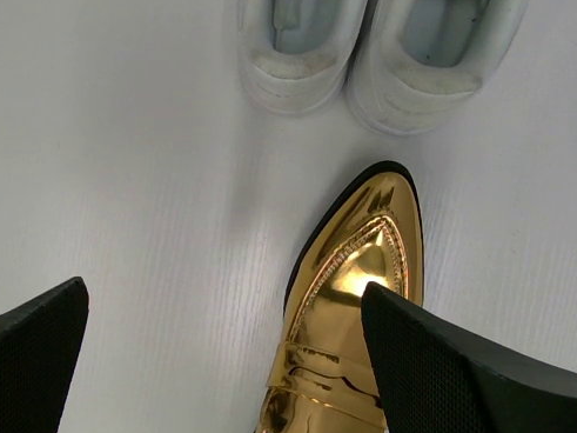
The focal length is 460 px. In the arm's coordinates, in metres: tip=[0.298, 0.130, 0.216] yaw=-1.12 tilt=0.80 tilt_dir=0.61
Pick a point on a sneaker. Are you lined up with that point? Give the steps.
Sneaker: at (453, 5)
Where the gripper would land if it went straight down: (270, 229)
Offset right in the image ≈ 0.114 m
Offset up in the image ≈ 0.145 m
Image right, in the arm's axes = (cos(yaw), sin(yaw)) = (cos(-1.12), sin(-1.12)) = (0.436, -0.900)
Image up, in the arm's axes = (-sin(yaw), cos(yaw)) = (0.900, 0.436)
Move = offset right × image right + offset up × image up = 0.114 × (0.436, -0.900) + 0.145 × (0.900, 0.436) = (0.180, -0.039) m
New position = tip + move = (0.298, 0.130) + (0.180, -0.039) = (0.478, 0.091) m
Distance to move = √(0.180² + (-0.039)²) = 0.184 m
Lined up (within 0.02 m)? 0.184 ≥ 0.02, so no
